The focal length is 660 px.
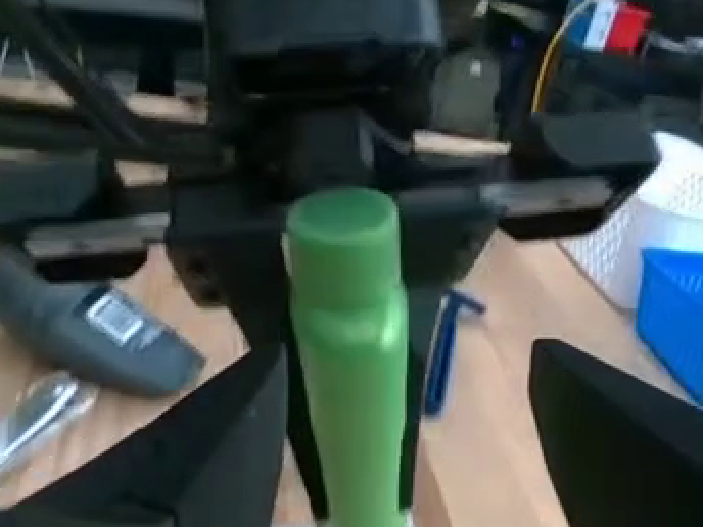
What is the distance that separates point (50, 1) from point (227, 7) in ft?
2.519

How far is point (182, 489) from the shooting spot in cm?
6.1

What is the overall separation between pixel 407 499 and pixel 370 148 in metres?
0.092

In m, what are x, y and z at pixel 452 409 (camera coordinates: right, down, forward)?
(0.055, 0.079, 0.358)

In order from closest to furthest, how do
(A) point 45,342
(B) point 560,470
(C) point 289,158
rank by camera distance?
(B) point 560,470
(C) point 289,158
(A) point 45,342

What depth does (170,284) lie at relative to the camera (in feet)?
1.345

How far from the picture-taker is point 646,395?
8.3cm

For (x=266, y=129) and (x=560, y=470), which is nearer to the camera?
(x=560, y=470)

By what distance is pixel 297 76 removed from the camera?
0.478ft

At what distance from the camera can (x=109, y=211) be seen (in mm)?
172

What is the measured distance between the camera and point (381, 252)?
0.417ft

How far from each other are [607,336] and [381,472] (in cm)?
34.6

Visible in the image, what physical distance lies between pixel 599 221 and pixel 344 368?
4.53 inches

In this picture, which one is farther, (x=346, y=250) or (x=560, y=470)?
(x=346, y=250)

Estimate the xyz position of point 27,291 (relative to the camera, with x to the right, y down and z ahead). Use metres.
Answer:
(-0.155, 0.013, 0.316)

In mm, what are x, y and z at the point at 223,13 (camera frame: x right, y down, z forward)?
(-26, -50, 132)

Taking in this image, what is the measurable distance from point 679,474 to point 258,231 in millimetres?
116

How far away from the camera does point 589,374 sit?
89 mm

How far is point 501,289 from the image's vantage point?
48.8 centimetres

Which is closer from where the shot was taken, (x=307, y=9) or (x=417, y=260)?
(x=307, y=9)

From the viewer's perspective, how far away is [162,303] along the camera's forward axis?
39.3 cm

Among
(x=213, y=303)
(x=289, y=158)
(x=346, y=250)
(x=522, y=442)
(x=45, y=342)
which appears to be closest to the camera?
(x=346, y=250)

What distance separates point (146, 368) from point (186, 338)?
0.054m
